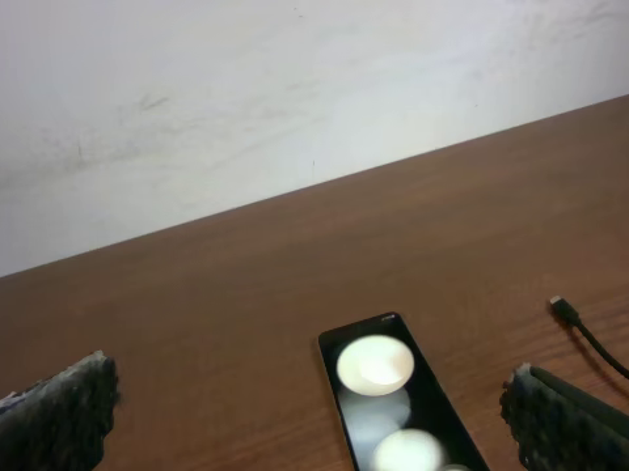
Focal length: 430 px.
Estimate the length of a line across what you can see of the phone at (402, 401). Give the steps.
Real size ≈ 7.1 cm
Opposite edges: (341, 420), (441, 390)
Apparent size = √((441 − 341)² + (420 − 390)²) = 104 px
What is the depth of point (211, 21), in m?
0.521
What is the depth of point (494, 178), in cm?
54.3
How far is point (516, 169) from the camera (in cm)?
55.2
